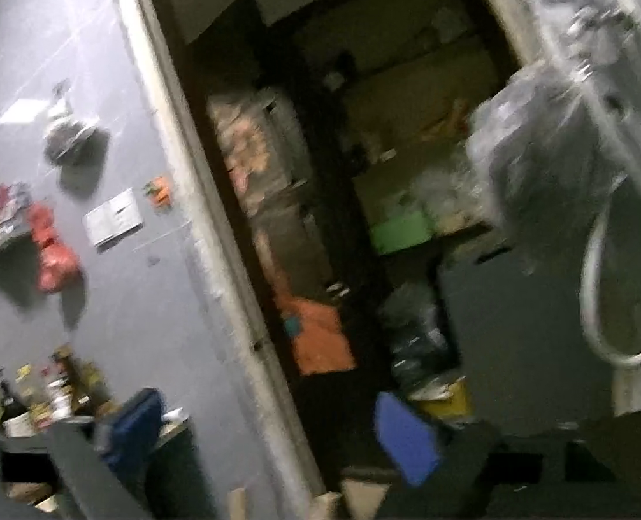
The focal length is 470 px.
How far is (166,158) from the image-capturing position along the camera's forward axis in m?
0.959

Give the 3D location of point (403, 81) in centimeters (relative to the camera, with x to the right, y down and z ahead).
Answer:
(37.9, -79.3, 198.5)

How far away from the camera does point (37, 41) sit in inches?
42.22

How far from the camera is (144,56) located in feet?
3.117

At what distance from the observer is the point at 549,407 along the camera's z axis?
105.7 centimetres

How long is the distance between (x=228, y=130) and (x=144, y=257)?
0.976 m

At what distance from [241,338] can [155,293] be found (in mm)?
237

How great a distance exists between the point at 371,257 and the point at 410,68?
86.0 centimetres

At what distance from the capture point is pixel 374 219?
7.056 feet

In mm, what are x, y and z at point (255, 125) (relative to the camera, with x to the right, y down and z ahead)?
(-245, -522, 1775)

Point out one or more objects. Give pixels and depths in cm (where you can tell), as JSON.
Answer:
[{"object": "tap", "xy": [589, 23], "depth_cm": 47.9}, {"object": "doorway", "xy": [327, 158]}]

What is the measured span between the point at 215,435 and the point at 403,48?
5.759ft

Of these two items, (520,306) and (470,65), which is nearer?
(520,306)

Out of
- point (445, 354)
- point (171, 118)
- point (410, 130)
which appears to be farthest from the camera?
point (410, 130)

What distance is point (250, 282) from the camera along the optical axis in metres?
1.007

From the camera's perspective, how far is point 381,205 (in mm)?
2132

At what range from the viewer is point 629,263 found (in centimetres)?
64.3

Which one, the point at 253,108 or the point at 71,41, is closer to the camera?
the point at 71,41
